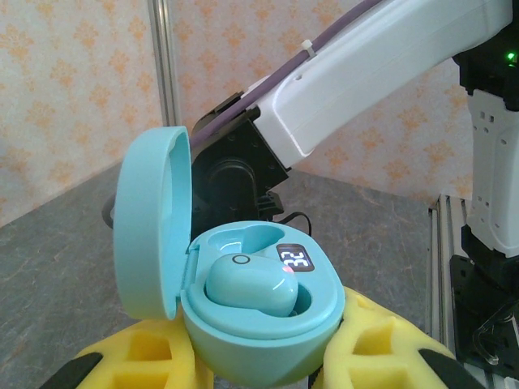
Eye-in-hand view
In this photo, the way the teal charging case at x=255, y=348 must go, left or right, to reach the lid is left.
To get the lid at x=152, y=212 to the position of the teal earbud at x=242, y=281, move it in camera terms 0.018 m to the right, 0.016 m down and 0.010 m forward.
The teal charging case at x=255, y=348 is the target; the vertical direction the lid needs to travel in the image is down.
